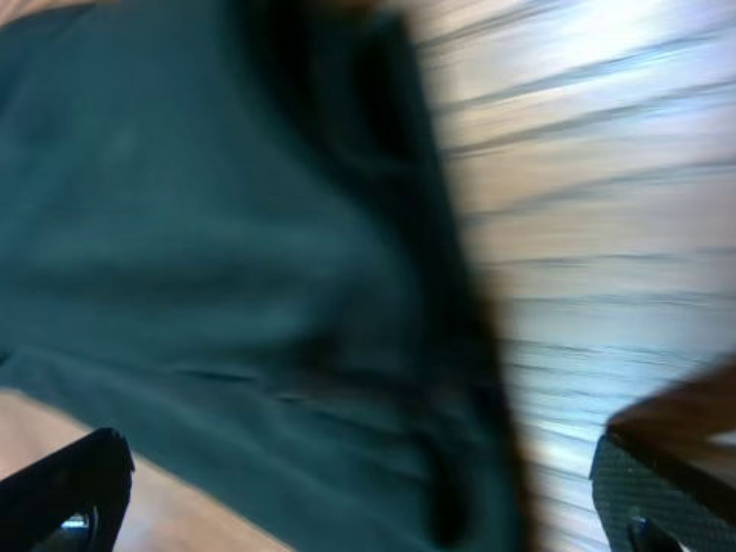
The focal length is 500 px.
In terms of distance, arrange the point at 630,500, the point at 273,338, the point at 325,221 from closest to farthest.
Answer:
the point at 630,500 < the point at 325,221 < the point at 273,338

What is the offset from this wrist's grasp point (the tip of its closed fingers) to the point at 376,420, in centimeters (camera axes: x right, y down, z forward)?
(0.4, 0.3, 3.4)

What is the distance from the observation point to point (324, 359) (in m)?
0.130

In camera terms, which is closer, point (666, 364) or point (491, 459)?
point (666, 364)

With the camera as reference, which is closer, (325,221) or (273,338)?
(325,221)

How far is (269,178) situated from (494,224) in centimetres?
5.1

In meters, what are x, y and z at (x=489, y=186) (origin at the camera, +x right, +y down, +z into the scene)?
(0.022, -0.016, 0.088)

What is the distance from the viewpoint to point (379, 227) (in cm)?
10.1

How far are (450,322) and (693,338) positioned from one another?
0.141 feet

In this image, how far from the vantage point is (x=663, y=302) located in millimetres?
79

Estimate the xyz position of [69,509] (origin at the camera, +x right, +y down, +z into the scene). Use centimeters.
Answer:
(-4.6, 3.6, 7.6)

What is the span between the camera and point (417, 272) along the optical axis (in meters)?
0.102

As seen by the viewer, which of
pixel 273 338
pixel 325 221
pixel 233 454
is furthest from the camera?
pixel 233 454

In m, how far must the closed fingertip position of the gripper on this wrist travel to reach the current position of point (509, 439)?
0.037

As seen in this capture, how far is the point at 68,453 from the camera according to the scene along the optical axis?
0.256 ft

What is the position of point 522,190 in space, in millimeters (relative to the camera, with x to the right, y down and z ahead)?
(26, -15, 85)

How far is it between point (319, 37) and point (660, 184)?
0.209 feet

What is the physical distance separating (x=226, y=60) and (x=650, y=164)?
8.2 cm

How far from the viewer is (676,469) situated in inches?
2.92

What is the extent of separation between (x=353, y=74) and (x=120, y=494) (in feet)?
0.295

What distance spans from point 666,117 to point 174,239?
4.81 inches

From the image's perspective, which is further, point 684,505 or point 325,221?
point 325,221

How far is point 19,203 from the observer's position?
19.1 centimetres

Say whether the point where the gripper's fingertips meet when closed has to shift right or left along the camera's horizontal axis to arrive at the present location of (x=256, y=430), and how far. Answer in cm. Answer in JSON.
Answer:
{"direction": "left", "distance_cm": 3.5}

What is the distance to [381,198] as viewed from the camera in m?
0.099

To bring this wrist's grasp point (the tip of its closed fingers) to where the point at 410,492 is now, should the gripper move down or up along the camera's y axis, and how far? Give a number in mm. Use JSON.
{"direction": "down", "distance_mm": 23}

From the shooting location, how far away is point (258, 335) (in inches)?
5.58
